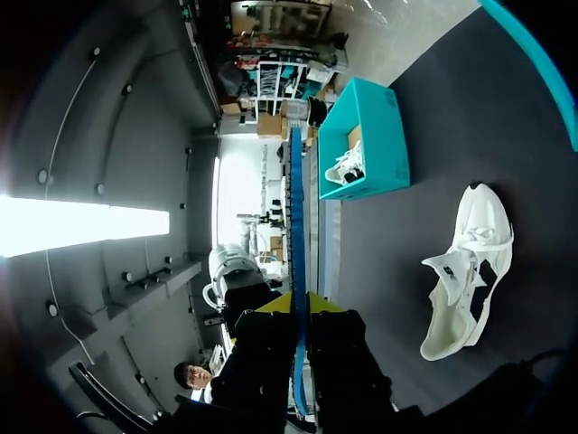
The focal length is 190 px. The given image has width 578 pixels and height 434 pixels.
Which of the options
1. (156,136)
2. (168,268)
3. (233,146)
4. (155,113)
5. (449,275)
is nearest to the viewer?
(449,275)

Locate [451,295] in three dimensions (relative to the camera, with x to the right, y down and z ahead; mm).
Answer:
(165, 80, 150)

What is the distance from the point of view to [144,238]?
256.0cm

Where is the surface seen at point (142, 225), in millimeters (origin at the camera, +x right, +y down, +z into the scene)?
(-1681, 31, 1481)

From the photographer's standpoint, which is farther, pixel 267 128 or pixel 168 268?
pixel 168 268

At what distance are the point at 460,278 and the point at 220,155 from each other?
5.17 metres

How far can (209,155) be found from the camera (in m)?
4.39

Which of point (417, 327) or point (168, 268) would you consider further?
point (168, 268)

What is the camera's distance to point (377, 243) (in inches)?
22.64

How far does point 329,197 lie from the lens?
68.9 centimetres

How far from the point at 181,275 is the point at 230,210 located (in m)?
2.00

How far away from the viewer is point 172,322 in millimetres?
3077

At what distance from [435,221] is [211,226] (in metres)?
4.90

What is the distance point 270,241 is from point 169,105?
407.6cm

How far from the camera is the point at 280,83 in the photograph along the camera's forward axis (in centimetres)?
293.1

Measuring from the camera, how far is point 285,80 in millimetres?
2816

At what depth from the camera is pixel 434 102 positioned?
28.0 cm
